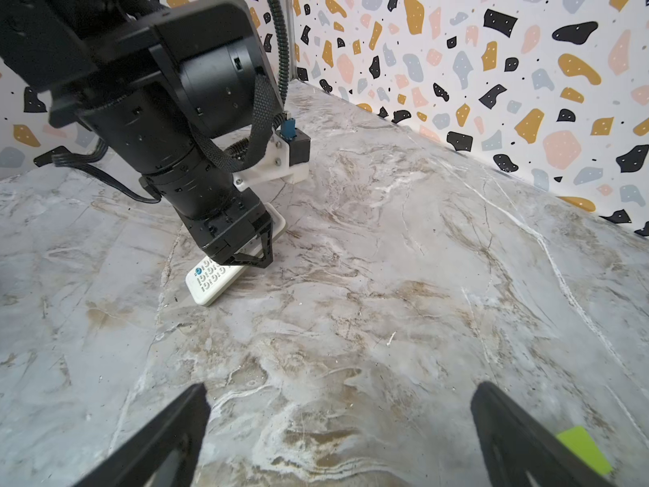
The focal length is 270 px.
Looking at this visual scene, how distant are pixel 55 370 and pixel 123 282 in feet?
0.324

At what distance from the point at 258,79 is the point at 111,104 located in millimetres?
84

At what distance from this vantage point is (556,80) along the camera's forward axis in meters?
0.412

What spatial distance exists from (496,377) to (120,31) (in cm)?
39.0

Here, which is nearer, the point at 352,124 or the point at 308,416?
the point at 308,416

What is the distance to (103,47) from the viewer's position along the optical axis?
0.503 feet

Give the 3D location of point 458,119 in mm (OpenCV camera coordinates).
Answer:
(278, -241, 548)

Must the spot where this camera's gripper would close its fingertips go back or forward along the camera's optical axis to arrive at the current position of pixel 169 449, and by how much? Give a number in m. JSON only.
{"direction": "back", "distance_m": 0.017}

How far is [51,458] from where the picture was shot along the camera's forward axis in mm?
242

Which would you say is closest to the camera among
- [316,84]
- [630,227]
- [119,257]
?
[119,257]

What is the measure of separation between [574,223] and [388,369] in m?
0.392

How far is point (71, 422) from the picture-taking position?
0.258 meters

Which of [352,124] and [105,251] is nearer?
[105,251]

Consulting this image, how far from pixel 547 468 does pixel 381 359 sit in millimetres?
235

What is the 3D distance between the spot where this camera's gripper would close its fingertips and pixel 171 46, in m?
0.188

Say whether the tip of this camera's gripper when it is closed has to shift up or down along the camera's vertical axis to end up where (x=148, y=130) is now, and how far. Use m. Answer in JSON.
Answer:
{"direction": "up", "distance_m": 0.117}

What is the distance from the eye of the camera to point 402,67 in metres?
0.580

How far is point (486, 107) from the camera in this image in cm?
50.2

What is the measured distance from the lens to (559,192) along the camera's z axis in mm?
479

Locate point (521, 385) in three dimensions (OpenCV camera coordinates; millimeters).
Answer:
(199, 134, 265)

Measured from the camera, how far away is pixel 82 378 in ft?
0.924

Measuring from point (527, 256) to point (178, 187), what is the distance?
43.2 cm

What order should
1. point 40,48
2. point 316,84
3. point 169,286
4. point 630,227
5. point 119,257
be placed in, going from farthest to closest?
point 316,84 → point 630,227 → point 119,257 → point 169,286 → point 40,48

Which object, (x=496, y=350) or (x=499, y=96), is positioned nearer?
(x=496, y=350)

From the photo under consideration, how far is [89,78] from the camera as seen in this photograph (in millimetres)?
159

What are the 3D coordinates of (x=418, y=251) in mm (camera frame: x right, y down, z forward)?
(133, 11, 378)

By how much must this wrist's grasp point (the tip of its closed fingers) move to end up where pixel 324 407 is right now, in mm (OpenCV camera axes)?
(-4, 94, 164)
